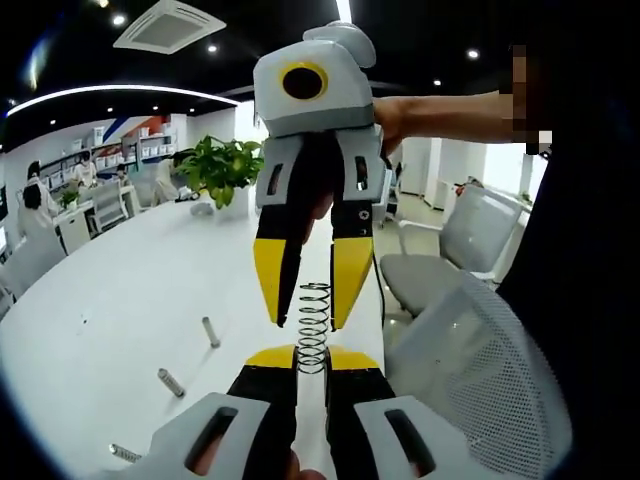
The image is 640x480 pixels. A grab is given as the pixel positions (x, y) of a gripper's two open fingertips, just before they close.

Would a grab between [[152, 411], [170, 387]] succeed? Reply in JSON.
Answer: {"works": false, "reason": "finger_hits_object"}

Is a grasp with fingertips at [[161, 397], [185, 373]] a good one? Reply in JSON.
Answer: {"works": true}

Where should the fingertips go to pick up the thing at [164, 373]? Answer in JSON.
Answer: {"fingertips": [[165, 397], [179, 372]]}

